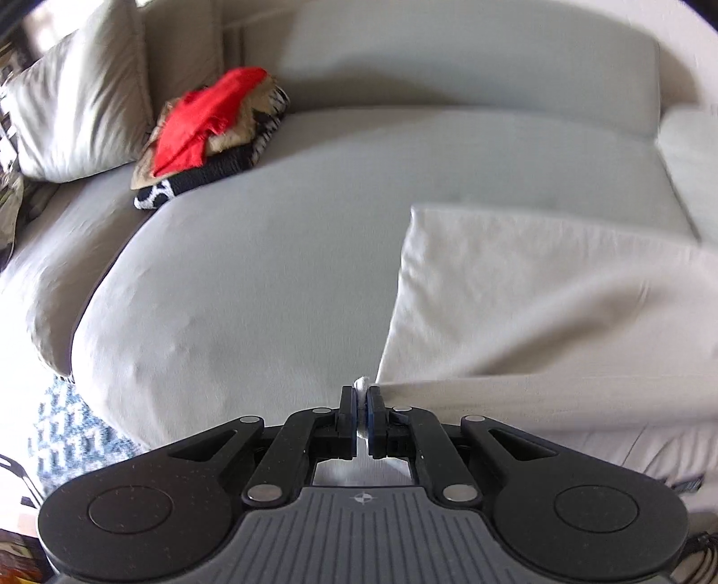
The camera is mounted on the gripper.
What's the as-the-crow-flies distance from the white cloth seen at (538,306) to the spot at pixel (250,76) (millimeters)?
About 548 millimeters
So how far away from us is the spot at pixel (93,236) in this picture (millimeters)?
About 456 millimeters
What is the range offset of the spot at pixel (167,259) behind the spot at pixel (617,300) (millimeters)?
About 131 millimeters
